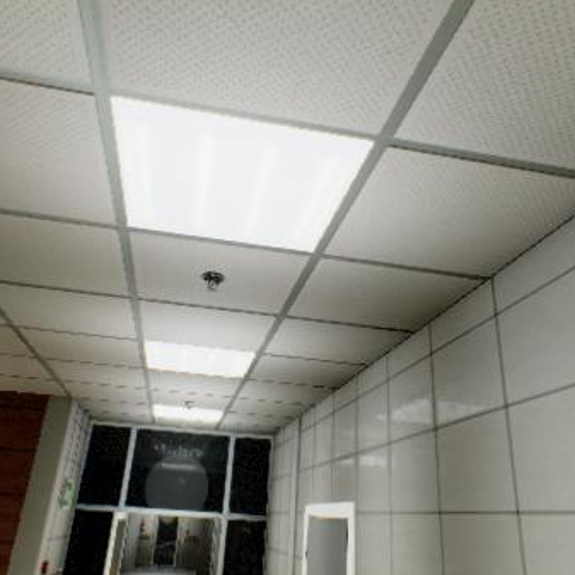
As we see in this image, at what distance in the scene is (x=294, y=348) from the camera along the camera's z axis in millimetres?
4529

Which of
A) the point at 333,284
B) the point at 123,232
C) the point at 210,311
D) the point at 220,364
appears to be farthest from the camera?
the point at 220,364

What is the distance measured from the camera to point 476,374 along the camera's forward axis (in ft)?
10.2

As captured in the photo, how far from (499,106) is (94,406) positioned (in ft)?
23.6

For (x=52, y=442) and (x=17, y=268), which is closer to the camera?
(x=17, y=268)

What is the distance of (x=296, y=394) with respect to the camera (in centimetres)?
621

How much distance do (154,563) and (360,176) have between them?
950 inches

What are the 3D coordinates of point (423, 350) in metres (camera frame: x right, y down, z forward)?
(0.95, 0.43, 3.83)

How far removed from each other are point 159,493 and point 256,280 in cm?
664

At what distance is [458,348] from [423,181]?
1.47 meters

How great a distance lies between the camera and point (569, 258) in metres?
2.43

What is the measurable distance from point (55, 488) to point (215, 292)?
4729mm

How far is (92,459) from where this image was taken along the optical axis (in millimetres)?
8725

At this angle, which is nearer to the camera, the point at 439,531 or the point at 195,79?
the point at 195,79

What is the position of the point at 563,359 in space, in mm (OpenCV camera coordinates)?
(1200, 305, 2397)

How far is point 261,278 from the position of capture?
3.23 meters

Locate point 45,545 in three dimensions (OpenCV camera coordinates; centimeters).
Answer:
(-289, 305, 665)

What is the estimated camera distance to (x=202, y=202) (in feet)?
8.06

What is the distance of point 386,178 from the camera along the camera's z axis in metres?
2.20

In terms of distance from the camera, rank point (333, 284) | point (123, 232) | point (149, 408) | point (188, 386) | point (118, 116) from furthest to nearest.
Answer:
point (149, 408) > point (188, 386) > point (333, 284) > point (123, 232) > point (118, 116)

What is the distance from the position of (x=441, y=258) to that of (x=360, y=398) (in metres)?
2.51

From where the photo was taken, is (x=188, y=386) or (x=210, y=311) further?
(x=188, y=386)

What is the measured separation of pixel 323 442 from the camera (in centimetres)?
619
